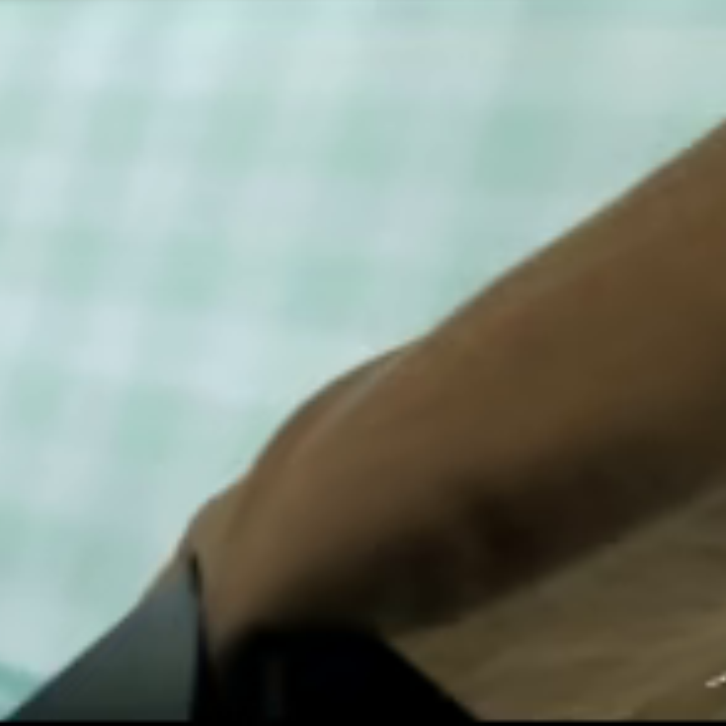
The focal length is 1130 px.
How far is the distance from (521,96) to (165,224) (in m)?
0.197

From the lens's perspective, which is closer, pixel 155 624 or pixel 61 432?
pixel 155 624

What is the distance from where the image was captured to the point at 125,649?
150mm

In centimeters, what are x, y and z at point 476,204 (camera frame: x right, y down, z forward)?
(5.2, -7.4, 53.9)

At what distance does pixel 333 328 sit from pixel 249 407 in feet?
0.191

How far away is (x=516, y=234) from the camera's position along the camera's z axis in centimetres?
53.1

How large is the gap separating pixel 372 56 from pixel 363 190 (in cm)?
7.0

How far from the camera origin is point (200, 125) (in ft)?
1.996

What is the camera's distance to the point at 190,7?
62.7 cm

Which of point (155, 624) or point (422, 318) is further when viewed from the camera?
point (422, 318)

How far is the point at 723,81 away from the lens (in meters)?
0.507

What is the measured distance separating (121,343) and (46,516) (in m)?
0.102

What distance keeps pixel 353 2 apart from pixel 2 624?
1.242 ft

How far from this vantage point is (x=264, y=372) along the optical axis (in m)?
0.565

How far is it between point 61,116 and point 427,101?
225mm

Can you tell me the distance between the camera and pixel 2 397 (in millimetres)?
626

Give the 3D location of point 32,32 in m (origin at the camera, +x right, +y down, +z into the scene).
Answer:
(-0.200, -0.202, 0.670)

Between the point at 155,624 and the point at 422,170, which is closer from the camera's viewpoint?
the point at 155,624

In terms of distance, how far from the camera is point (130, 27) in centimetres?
63.9

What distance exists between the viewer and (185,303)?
0.592m

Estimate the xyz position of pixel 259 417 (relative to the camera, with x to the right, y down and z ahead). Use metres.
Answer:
(-0.052, 0.027, 0.562)
